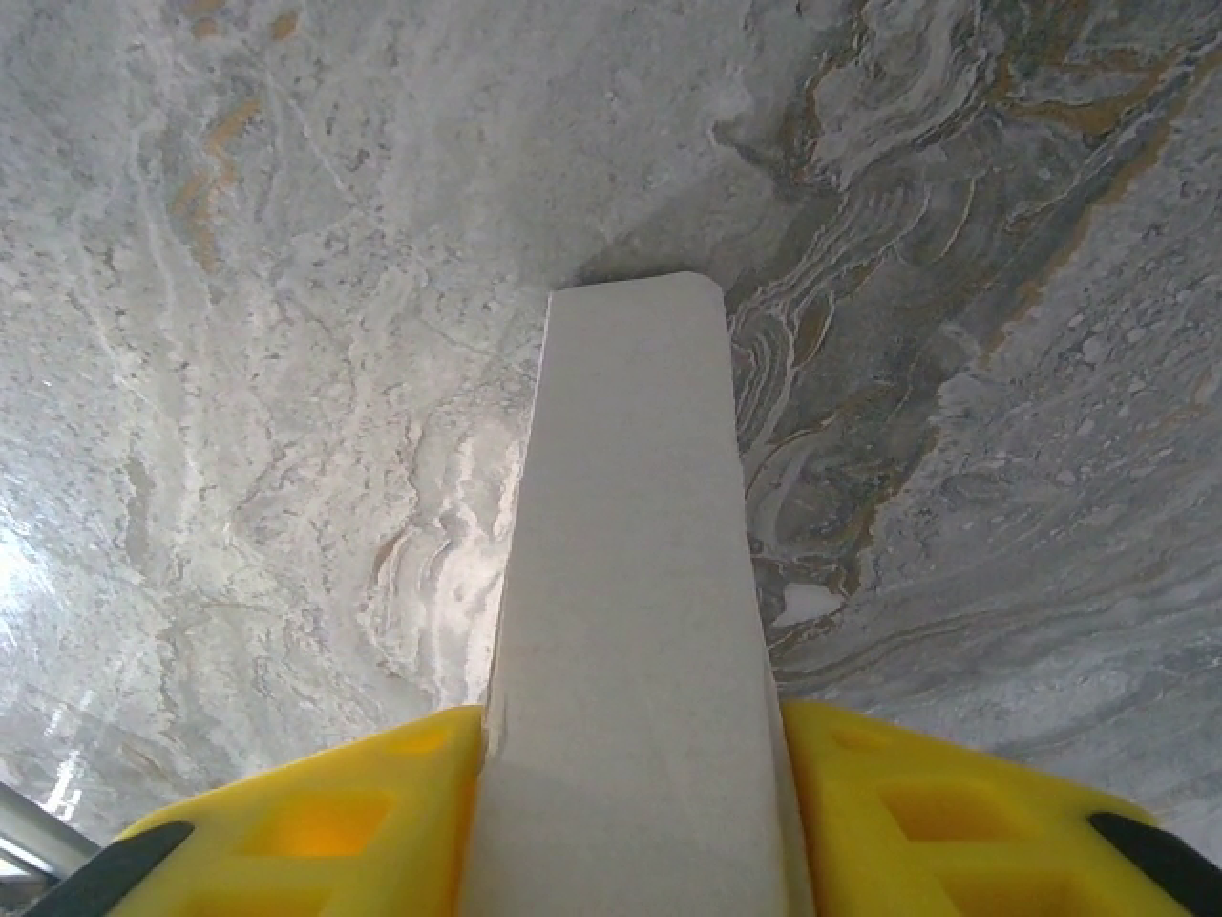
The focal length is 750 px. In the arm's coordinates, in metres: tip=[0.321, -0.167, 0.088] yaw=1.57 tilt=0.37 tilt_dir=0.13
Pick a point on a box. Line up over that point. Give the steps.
Box: at (621, 575)
Spot straight below the gripper: (609, 360)
Gap right in the picture ≈ 0.000 m
Gap up in the picture ≈ 0.016 m (as if seen from straight overhead; perspective puts the point's pixel below the landing spot)
Picture right, in the arm's axes = (cos(yaw), sin(yaw)) = (cos(1.57), sin(1.57)) = (0.001, 1.000)
Picture up, in the arm's axes = (-sin(yaw), cos(yaw)) = (-1.000, 0.001)
Move = gap right × picture right + gap up × picture up = 0.000 × (0.001, 1.000) + 0.016 × (-1.000, 0.001) = (-0.016, 0.000) m
Target = tip + move = (0.321, -0.167) + (-0.016, 0.000) = (0.305, -0.167) m
Length of the move = √((-0.016)² + 0.000²) = 0.016 m
Lined up already (within 0.02 m)? 0.016 < 0.02, so yes
